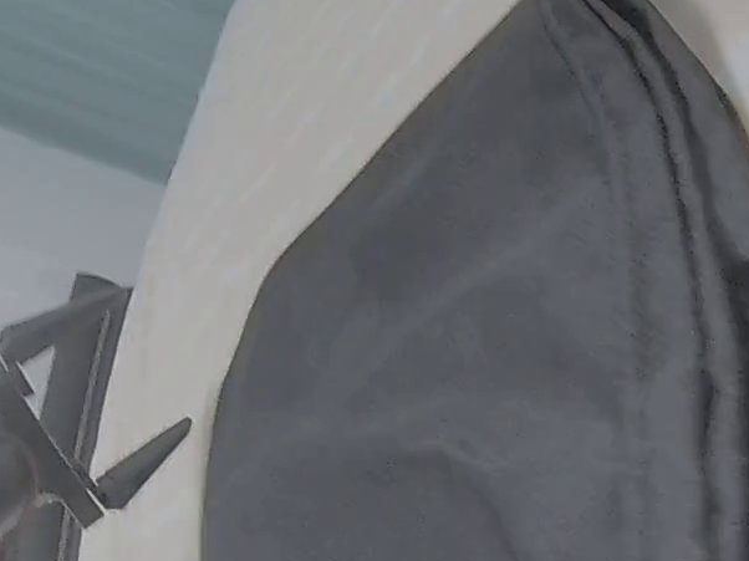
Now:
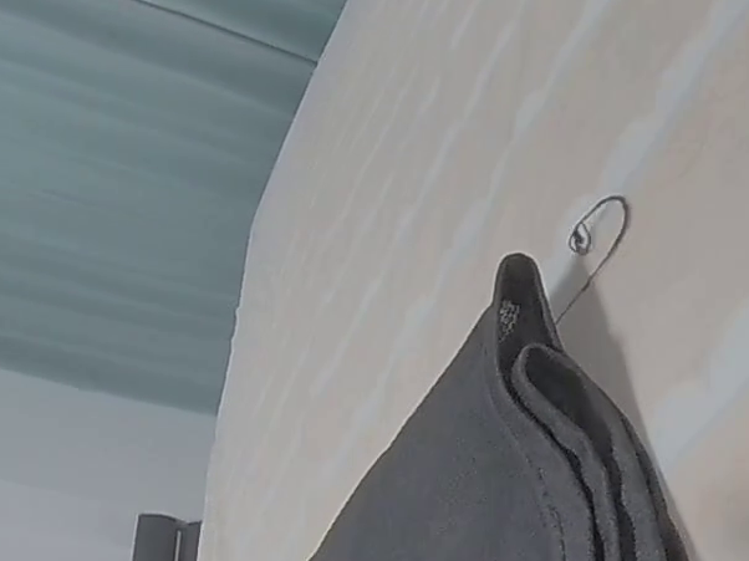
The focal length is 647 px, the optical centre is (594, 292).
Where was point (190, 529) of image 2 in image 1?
[126, 283]
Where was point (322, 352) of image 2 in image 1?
[265, 159]
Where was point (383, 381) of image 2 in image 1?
[302, 199]
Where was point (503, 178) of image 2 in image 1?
[421, 54]
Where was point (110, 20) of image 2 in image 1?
out of view
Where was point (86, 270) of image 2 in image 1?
[65, 28]
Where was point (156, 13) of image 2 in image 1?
out of view
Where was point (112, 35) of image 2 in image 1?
out of view
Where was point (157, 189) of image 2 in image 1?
out of view
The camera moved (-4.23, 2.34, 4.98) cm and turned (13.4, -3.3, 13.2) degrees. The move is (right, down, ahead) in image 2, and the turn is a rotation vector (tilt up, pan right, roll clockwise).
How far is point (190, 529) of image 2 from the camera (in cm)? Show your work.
In image 1: (126, 283)
Lens distortion: too large to triangulate
Depth: about 206.1 cm
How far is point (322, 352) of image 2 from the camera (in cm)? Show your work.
In image 1: (265, 159)
Lens distortion: too large to triangulate
Depth: about 44.6 cm
